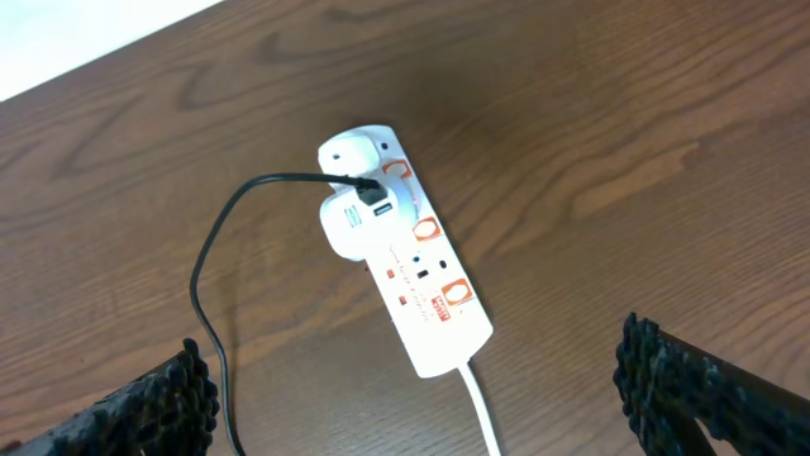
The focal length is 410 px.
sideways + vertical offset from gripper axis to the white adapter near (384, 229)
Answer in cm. left: 1.3 and down: 5.3
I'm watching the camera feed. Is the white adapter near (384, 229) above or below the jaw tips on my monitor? above
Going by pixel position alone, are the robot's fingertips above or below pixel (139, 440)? above
